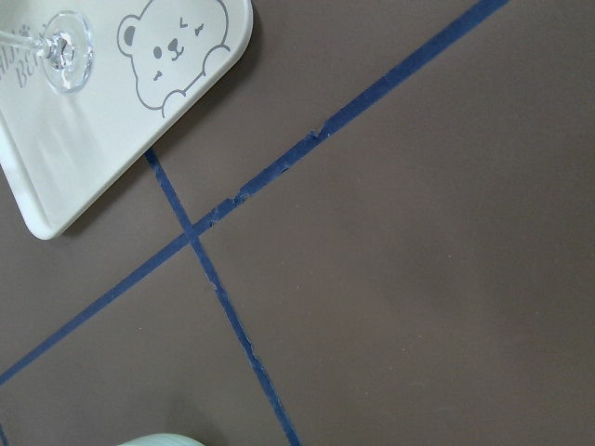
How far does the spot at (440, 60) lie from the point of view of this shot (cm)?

Roughly 23.9 centimeters from the viewpoint.

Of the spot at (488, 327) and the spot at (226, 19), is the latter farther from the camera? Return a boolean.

true

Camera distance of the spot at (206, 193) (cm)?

Maybe 32.6 centimeters.

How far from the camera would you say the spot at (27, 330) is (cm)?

Estimated at 46.2 centimeters.

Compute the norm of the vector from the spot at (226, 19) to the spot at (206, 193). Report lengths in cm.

They're about 12.4 centimeters apart.

